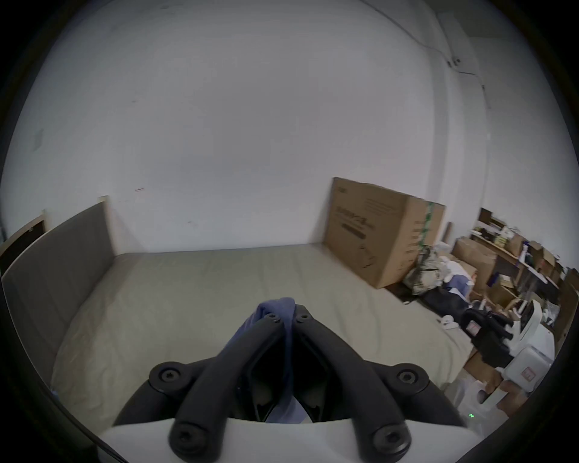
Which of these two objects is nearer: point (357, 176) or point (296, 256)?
point (296, 256)

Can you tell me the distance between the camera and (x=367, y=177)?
1.238 meters

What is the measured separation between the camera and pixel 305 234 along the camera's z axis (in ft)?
4.045

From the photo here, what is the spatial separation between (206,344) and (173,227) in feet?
2.439

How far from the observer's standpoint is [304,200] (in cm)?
112.8

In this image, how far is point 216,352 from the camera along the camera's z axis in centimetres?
40.6

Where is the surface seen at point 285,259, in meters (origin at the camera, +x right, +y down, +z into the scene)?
(-0.025, 0.162, 0.995)

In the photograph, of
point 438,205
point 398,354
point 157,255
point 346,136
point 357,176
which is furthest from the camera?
point 357,176

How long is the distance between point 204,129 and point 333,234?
105.8 cm

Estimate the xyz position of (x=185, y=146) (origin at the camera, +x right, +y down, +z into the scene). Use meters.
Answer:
(-0.571, -0.472, 0.750)

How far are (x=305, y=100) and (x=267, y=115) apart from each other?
270mm

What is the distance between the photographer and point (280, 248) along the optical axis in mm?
1129

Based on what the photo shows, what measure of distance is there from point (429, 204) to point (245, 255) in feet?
3.547

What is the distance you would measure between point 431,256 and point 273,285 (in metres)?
0.893

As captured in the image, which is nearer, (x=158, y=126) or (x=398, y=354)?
(x=398, y=354)

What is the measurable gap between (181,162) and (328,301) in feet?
3.389

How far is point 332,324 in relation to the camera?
56.8cm

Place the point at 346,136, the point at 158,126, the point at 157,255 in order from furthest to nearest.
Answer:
the point at 346,136 > the point at 157,255 > the point at 158,126

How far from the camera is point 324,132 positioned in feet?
3.228

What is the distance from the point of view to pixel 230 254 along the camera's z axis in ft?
3.190

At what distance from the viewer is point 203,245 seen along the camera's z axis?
992 millimetres

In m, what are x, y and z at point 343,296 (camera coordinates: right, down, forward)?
(0.243, 0.296, 0.724)

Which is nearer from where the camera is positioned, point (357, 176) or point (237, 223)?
point (237, 223)
